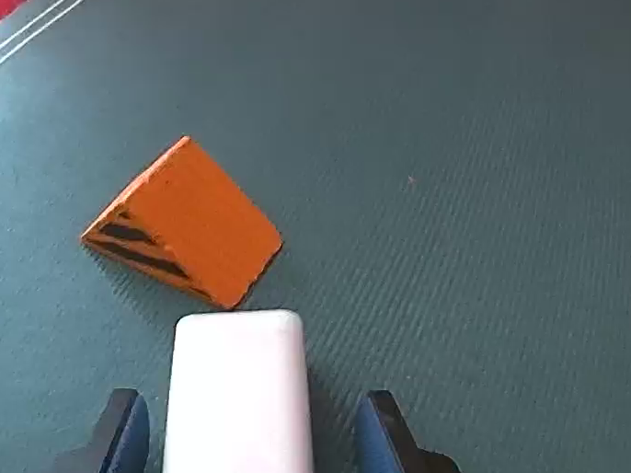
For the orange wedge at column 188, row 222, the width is 4 cm.
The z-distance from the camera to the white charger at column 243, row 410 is 11 cm.
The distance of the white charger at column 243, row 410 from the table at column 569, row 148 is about 16 cm.
